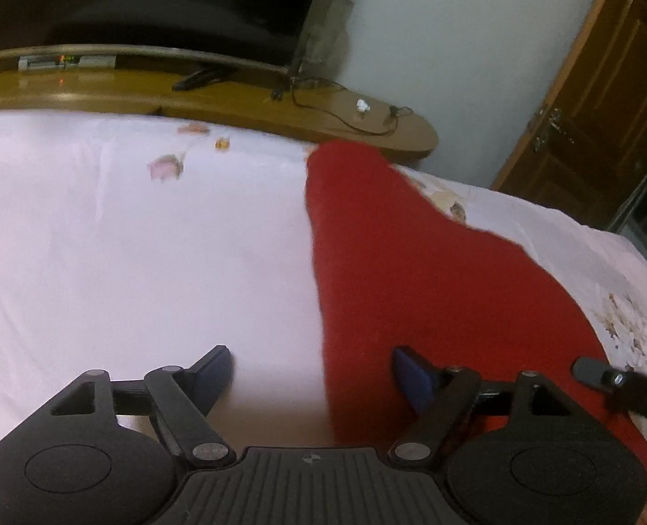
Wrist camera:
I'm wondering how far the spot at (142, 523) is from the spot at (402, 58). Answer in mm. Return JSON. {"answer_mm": 1157}
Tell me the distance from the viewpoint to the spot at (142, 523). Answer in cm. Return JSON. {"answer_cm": 3.7}
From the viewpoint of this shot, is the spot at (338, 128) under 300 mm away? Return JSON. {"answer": false}
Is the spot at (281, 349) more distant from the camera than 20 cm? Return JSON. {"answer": false}
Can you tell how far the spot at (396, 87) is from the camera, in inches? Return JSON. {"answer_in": 39.3}
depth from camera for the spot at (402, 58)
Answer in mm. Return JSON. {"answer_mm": 927}
